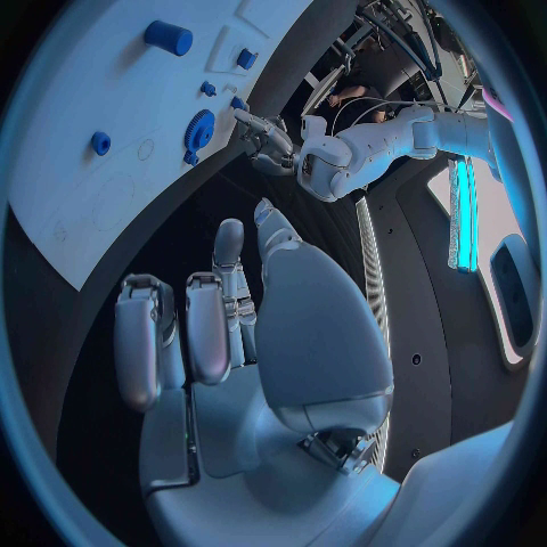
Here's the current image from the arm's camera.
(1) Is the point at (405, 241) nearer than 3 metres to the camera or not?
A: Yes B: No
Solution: A
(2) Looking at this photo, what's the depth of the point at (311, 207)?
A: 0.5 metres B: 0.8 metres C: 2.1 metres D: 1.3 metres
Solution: D
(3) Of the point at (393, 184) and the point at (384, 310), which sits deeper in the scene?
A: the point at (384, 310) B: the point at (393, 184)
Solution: B
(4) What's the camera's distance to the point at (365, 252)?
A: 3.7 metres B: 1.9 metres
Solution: B
